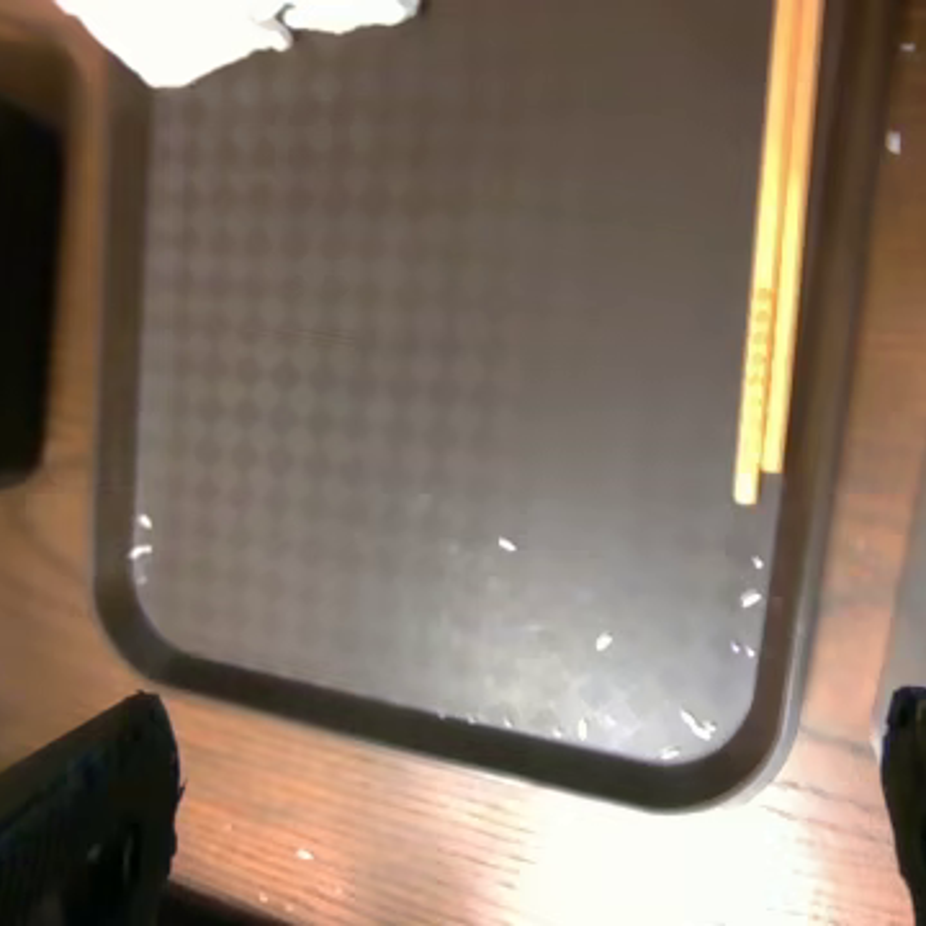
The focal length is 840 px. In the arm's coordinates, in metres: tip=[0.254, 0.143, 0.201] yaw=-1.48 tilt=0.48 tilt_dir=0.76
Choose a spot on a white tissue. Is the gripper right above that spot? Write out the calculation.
White tissue: pixel (173, 39)
Spot straight below the gripper: (702, 527)
Error right in the picture: about -0.203 m
Error up in the picture: about 0.186 m
Picture right, in the arm's axes = (cos(yaw), sin(yaw)) = (cos(-1.48), sin(-1.48)) = (0.091, -0.996)
Picture up, in the arm's axes = (-sin(yaw), cos(yaw)) = (0.996, 0.091)
Move = error right * picture right + error up * picture up = -0.203 * (0.091, -0.996) + 0.186 * (0.996, 0.091) = (0.167, 0.219) m
Target = tip + move = (0.254, 0.143) + (0.167, 0.219) = (0.421, 0.362) m
Length of the move = sqrt(0.167^2 + 0.219^2) = 0.275 m
Lined up (within 0.02 m)? 0.275 >= 0.02, so no
